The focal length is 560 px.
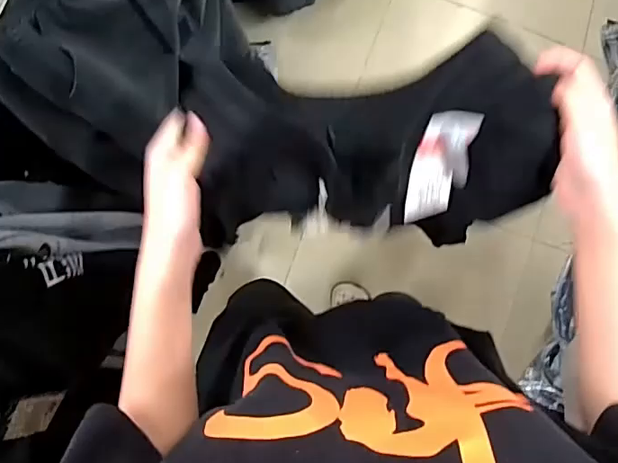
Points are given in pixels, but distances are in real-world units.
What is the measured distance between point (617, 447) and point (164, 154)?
0.37m

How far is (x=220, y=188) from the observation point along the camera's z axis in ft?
1.29

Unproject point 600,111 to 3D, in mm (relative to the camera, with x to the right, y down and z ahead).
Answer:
(206, -85, 348)

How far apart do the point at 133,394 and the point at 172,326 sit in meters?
0.06

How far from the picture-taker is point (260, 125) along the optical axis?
0.35 meters

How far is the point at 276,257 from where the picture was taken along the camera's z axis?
1467mm

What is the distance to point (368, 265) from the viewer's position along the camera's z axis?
146.7 centimetres

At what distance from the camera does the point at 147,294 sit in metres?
0.38

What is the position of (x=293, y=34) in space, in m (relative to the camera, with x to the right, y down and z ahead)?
(-0.055, -0.576, 1.555)

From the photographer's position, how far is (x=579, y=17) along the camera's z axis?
4.717 ft

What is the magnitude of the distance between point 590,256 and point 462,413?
15.7 cm

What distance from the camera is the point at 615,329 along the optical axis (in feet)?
1.19

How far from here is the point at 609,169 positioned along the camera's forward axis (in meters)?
0.34

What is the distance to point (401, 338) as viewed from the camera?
1.575ft

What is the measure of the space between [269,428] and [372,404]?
0.246ft

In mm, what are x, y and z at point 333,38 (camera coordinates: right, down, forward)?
(63, -556, 1536)
